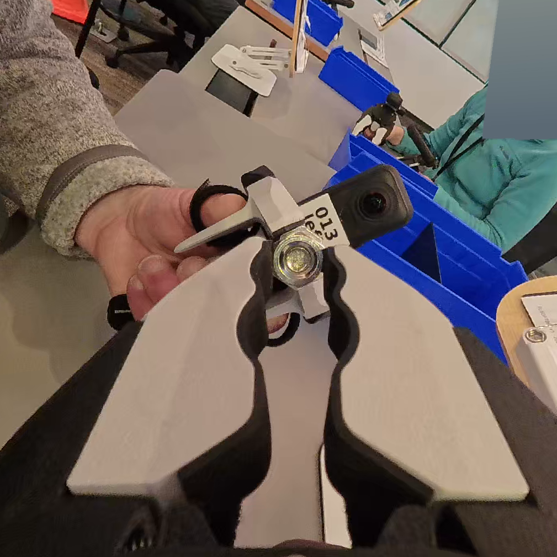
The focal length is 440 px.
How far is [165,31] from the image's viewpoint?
8.617 ft

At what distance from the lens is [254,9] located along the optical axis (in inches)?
66.76

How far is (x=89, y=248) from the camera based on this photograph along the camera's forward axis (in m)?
0.31

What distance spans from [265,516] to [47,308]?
204 mm

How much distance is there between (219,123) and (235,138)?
0.106ft

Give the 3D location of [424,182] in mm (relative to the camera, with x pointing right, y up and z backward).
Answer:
(319, 210, -958)

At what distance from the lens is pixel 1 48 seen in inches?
13.00

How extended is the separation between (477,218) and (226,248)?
3.564 ft

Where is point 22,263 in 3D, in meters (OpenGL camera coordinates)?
(-0.184, 0.011, -0.327)

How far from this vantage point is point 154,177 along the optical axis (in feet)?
1.02

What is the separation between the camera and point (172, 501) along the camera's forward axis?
0.212 ft

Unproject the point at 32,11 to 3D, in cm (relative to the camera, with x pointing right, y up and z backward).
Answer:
(-18.5, 20.1, -34.1)

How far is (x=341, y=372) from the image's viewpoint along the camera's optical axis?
0.08 metres

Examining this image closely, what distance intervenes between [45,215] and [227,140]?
35.5 cm

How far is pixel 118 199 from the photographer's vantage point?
304mm

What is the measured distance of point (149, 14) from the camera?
2720mm
